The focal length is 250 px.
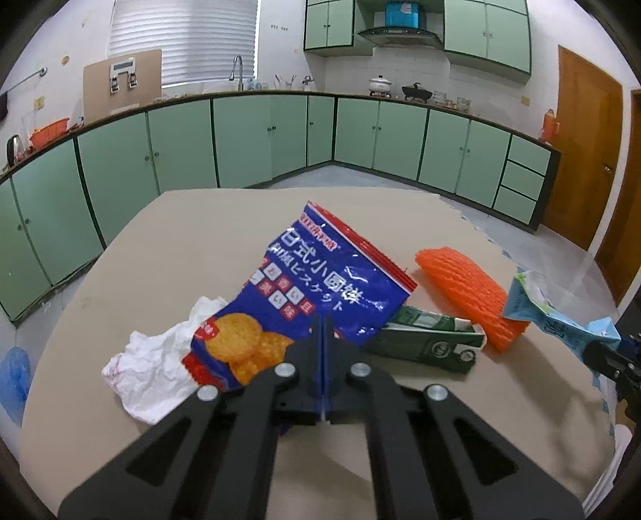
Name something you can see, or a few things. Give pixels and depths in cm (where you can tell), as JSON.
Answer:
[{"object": "blue biscuit bag", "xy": [317, 280], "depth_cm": 13.9}, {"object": "flattened green carton", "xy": [429, 344], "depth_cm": 14.8}, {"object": "orange foam net", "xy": [469, 288]}, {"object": "tan table", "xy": [192, 240], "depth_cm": 28.5}]

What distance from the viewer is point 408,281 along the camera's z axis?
135 millimetres

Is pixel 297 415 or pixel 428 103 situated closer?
pixel 297 415

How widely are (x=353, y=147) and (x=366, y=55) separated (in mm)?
1276

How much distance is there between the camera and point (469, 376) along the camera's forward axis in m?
0.147

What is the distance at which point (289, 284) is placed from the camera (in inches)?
5.43

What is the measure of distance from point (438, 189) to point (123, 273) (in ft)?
7.394

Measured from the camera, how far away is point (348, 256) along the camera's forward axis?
144 millimetres

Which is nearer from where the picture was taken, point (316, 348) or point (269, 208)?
point (316, 348)

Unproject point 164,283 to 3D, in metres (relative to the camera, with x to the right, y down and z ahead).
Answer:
(-0.165, 0.022, 0.218)

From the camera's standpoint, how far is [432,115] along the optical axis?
1.659 m

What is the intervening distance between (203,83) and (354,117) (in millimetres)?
1479

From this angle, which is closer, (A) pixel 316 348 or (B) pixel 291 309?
(A) pixel 316 348

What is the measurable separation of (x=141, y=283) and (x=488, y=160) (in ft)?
7.263

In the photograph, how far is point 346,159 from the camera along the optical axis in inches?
94.39

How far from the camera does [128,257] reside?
0.824 feet

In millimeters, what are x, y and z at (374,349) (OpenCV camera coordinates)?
(36, 60, 160)

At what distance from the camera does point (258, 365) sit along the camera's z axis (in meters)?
0.116
